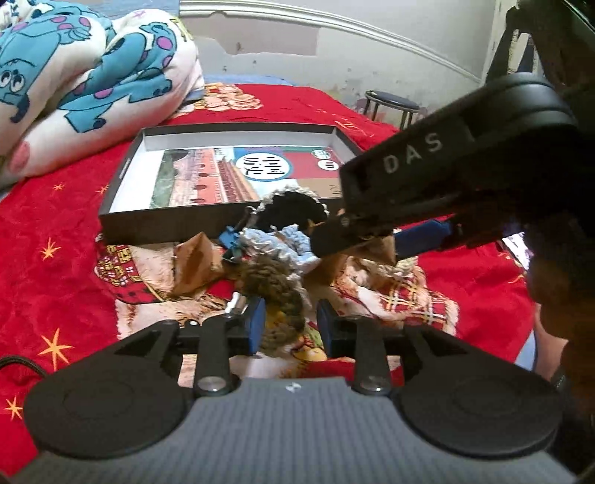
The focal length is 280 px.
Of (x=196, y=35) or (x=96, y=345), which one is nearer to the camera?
(x=96, y=345)

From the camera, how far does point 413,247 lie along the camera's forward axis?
17.0 centimetres

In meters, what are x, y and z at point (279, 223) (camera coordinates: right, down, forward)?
(-0.013, -0.012, 0.250)

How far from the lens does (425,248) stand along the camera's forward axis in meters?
0.17

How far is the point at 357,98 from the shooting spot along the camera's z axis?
1.55m

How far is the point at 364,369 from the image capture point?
6.5 cm

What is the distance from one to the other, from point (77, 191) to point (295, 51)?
1295mm

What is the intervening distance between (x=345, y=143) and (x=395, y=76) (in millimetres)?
1590

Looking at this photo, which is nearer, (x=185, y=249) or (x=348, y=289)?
(x=185, y=249)

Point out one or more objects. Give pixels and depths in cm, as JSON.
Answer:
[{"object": "brown knitted scrunchie", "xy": [279, 287], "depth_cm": 16.5}, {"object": "stool", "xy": [391, 104], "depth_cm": 119.9}, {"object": "packet", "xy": [383, 249], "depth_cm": 17.0}]

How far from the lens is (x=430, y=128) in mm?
71

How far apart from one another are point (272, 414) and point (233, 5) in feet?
4.55

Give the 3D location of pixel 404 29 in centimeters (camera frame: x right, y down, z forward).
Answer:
(72.3, -135.9, 133.9)

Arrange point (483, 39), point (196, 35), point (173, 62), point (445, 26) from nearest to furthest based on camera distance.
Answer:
point (173, 62) → point (196, 35) → point (445, 26) → point (483, 39)

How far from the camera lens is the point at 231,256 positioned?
22.1cm

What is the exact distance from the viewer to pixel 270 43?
109.9cm

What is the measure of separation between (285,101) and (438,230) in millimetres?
610

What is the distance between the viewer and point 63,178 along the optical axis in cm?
29.7
